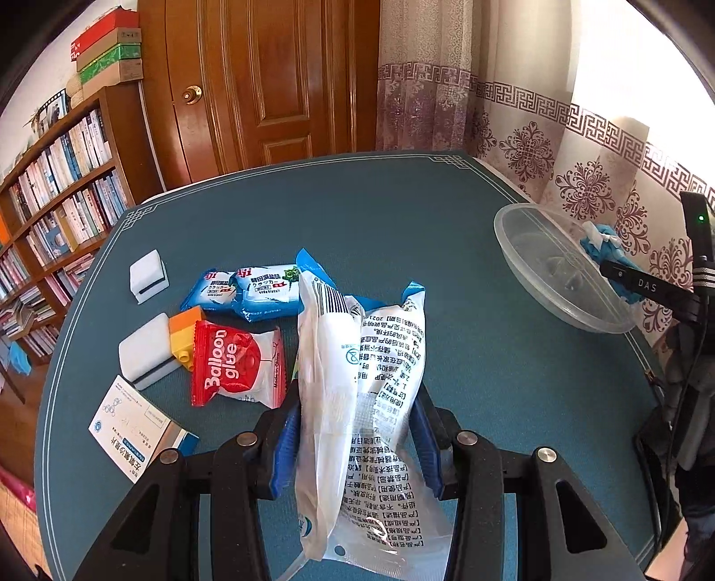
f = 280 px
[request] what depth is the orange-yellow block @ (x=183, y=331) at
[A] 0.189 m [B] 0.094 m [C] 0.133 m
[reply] A
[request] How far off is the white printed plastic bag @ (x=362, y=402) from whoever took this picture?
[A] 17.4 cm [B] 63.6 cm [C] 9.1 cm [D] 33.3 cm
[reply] C
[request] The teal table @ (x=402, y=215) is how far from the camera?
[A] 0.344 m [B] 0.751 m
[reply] A
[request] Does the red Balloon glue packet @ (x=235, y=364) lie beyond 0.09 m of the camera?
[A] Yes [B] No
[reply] A
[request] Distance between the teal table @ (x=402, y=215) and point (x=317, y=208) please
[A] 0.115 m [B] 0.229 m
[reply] A
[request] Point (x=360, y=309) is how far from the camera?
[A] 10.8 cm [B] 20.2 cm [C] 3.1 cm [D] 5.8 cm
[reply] A
